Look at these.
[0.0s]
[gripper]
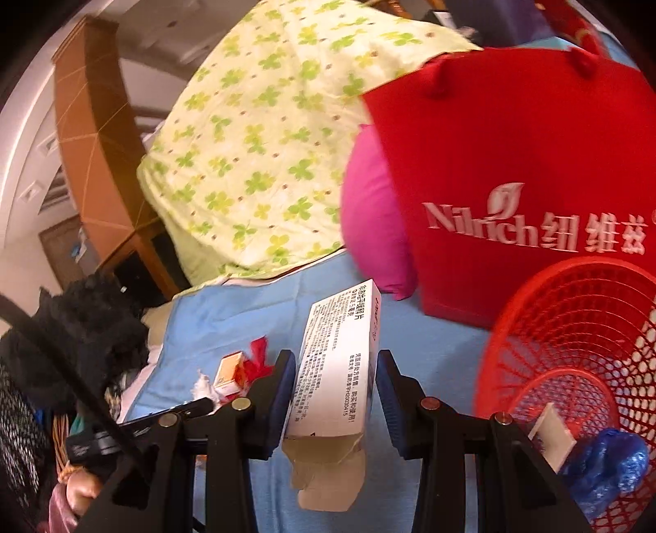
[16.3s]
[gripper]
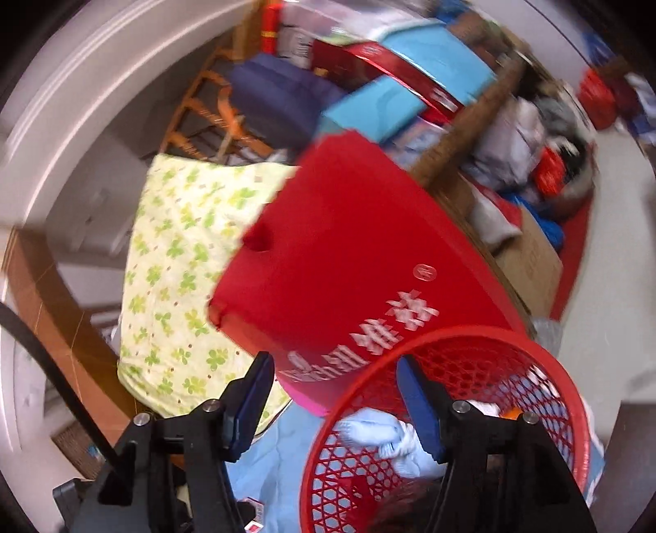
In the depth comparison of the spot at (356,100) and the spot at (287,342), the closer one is the spot at (287,342).
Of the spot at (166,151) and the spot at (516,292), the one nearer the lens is the spot at (516,292).
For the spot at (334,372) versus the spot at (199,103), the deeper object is the spot at (199,103).
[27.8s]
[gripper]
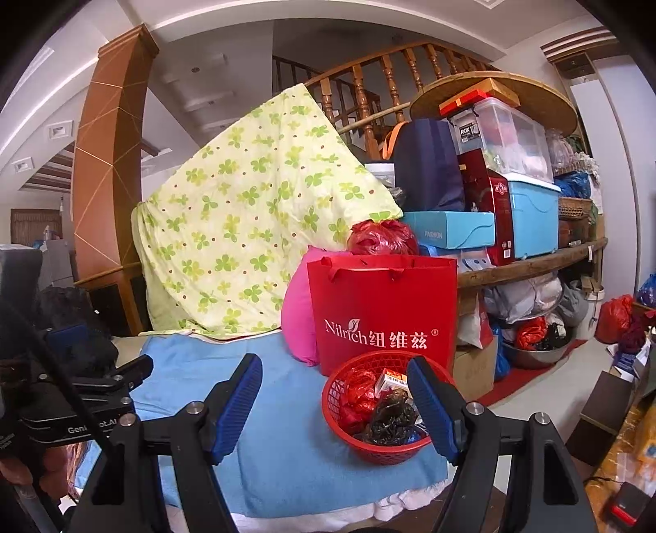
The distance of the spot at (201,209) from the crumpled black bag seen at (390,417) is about 141 cm.
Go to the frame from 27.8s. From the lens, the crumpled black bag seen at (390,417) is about 36 cm away.
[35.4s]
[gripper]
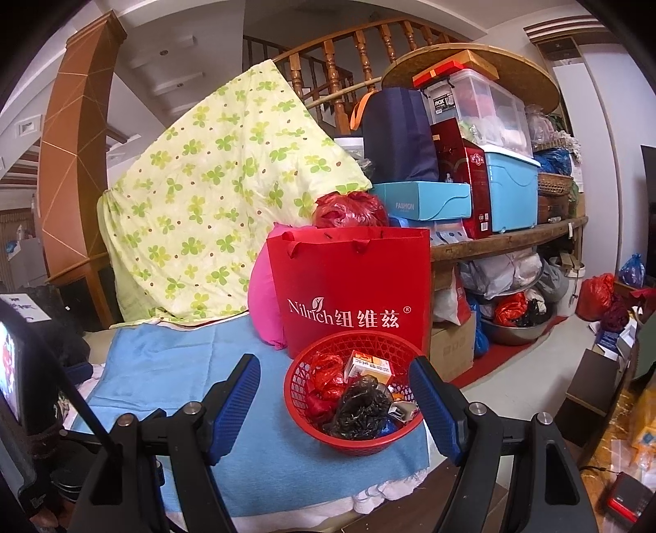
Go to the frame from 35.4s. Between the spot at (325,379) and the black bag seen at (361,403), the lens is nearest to the black bag seen at (361,403).
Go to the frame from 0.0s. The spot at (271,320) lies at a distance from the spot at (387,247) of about 33 cm.
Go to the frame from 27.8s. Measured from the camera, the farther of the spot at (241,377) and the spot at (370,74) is the spot at (370,74).
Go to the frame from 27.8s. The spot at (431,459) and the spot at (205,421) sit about 53 cm from each other.
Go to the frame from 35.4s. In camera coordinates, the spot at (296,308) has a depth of 58 cm.
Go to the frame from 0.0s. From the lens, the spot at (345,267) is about 68 cm away.
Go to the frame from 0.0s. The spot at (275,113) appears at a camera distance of 87 cm.
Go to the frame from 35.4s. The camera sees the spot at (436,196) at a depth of 66 cm.
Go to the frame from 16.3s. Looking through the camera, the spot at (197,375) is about 110 cm away.
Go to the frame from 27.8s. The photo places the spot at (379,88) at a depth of 300 cm.
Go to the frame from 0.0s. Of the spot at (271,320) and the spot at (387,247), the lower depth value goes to the spot at (387,247).
